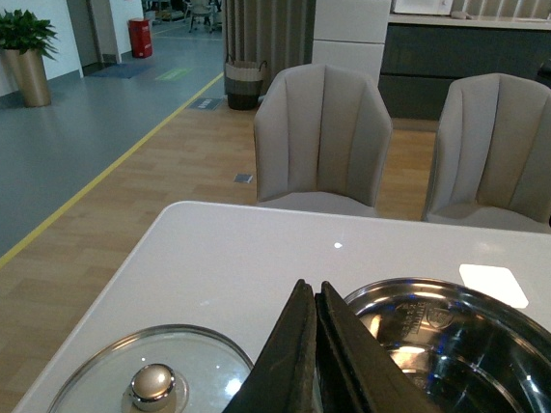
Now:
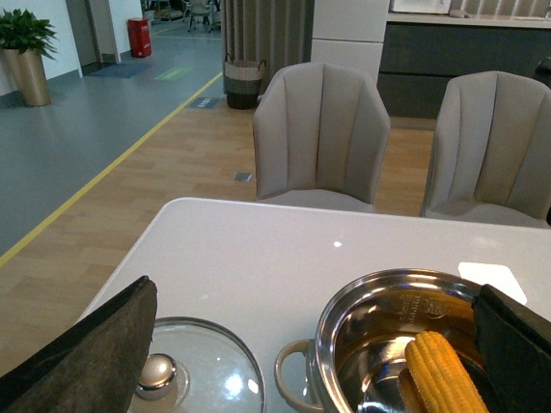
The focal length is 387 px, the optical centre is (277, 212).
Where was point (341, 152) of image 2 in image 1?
[342, 155]
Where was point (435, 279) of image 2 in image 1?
[440, 288]
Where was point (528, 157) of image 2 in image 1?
[530, 160]
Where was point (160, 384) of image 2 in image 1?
[159, 395]
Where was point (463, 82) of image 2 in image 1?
[466, 84]
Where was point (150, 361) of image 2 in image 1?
[147, 371]
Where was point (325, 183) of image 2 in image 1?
[326, 186]
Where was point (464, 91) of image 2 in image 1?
[467, 93]
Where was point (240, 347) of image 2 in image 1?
[240, 356]
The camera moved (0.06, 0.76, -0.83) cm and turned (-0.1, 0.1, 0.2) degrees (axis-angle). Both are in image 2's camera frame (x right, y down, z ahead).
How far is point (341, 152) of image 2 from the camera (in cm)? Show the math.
In image 1: (342, 155)
Lens distortion: small
Without the rotation = (342, 155) rotated by (0.1, -0.1, -0.2) degrees = (341, 154)
Parallax in y = 154 − 152 = 2 px, too small to triangulate
Depth ≈ 145.4 cm
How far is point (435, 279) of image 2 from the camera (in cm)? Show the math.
In image 1: (440, 288)
Lens distortion: small
Without the rotation = (440, 288) rotated by (0.1, -0.1, -0.2) degrees = (439, 287)
Parallax in y = 287 − 279 = 8 px, too small to triangulate
Depth ≈ 43.9 cm
